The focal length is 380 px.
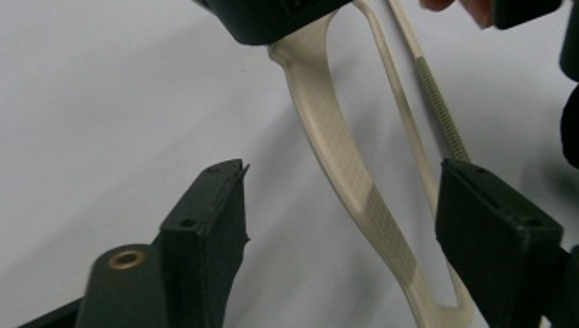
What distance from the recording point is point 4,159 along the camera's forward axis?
0.14m

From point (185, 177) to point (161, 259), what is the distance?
0.09m

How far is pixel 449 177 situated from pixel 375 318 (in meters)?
0.07

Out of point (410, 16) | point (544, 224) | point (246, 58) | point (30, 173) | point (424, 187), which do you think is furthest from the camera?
point (410, 16)

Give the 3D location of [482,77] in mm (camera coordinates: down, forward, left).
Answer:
(-56, 240, -125)

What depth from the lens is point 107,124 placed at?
0.527ft

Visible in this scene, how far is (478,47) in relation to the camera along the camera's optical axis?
260 mm

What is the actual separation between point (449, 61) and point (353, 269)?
16.3 cm

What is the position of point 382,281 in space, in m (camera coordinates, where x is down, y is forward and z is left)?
(0.047, 0.149, -0.037)

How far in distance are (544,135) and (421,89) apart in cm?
8.2

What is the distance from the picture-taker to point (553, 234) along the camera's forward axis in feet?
0.22

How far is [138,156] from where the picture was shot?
15.6cm

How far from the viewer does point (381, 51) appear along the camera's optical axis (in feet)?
0.76

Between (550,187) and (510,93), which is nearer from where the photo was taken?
(550,187)

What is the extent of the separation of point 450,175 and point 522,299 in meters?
0.03

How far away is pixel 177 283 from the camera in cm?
7.0

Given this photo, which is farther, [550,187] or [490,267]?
[550,187]

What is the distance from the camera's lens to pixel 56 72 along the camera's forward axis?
0.558 feet

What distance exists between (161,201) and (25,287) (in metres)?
0.05

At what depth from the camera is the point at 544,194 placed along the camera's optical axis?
195mm

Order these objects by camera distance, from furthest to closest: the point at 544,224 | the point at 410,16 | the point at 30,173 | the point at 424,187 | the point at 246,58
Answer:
the point at 410,16, the point at 246,58, the point at 424,187, the point at 30,173, the point at 544,224

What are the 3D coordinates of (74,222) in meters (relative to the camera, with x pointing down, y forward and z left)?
(0.021, 0.136, 0.076)

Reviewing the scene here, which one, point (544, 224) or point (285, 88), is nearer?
point (544, 224)
